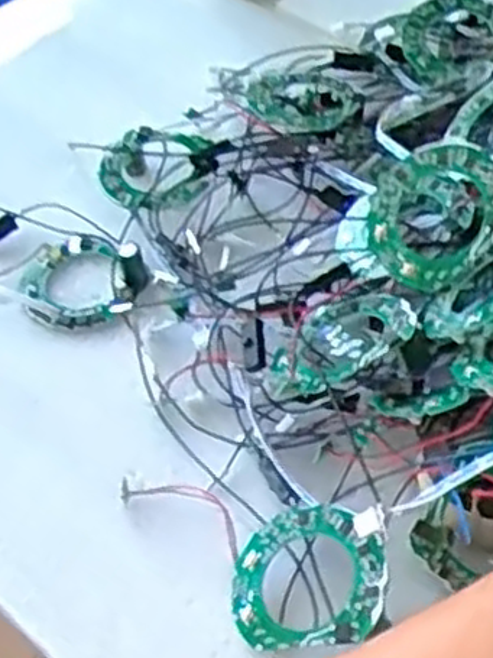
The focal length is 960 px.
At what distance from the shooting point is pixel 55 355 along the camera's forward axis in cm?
49.4

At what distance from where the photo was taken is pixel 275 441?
43.6 cm

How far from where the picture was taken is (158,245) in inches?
20.70

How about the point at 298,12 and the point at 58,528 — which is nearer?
the point at 58,528

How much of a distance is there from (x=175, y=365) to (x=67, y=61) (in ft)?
0.861

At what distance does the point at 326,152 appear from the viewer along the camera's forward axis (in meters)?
0.538

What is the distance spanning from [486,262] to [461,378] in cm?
6.6

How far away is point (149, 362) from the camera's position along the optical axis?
0.477m

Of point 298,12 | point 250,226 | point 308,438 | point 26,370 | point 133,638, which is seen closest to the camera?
point 133,638

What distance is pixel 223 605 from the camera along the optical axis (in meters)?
0.385

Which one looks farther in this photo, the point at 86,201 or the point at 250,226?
the point at 86,201

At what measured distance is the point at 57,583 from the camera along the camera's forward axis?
1.323ft

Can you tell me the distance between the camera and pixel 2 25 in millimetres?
669

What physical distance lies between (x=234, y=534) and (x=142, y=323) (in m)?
0.128

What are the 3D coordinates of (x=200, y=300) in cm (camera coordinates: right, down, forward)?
(-2.2, -1.3, 48.3)

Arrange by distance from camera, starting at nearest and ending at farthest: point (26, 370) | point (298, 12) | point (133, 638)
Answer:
1. point (133, 638)
2. point (26, 370)
3. point (298, 12)

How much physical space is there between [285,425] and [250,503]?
40 millimetres

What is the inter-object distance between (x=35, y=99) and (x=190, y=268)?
0.191m

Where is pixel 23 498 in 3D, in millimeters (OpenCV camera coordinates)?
(-98, 75, 426)

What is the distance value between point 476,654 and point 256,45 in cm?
48.6

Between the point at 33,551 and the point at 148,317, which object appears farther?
the point at 148,317

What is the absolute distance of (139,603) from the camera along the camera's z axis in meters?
0.392

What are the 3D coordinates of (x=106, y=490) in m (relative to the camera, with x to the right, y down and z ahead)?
(-0.062, 0.072, 0.427)
